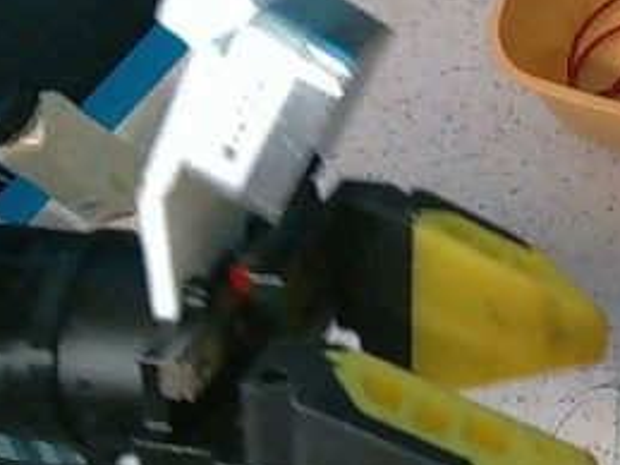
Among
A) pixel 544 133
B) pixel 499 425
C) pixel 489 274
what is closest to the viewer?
pixel 499 425

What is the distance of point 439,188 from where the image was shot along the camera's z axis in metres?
0.50

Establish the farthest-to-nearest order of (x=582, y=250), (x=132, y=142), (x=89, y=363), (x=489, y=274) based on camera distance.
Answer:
(x=132, y=142), (x=582, y=250), (x=489, y=274), (x=89, y=363)

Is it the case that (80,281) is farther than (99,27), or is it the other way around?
(99,27)

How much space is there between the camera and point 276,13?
192mm

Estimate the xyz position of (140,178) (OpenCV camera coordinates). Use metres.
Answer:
(-0.107, -0.035, 0.639)

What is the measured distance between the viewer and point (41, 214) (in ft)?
2.26

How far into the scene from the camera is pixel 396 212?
0.26 metres

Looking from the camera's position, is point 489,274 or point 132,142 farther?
point 132,142

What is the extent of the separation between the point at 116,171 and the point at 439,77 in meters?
0.22

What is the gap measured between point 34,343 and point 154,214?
4.5cm

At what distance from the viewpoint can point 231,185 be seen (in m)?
0.20

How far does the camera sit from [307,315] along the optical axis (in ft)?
0.79

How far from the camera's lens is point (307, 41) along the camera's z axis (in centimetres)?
18.9

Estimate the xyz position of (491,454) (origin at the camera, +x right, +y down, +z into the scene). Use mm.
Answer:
(36, 44, 183)

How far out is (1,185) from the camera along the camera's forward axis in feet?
2.46

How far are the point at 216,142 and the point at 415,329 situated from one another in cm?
9.5

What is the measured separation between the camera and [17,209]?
74.4 cm

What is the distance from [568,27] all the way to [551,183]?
85 millimetres

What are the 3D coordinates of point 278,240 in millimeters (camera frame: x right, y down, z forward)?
(-7, 2, 235)

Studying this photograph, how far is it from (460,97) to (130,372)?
13.44 inches

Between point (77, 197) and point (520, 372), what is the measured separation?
41.4cm

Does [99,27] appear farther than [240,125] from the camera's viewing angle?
Yes
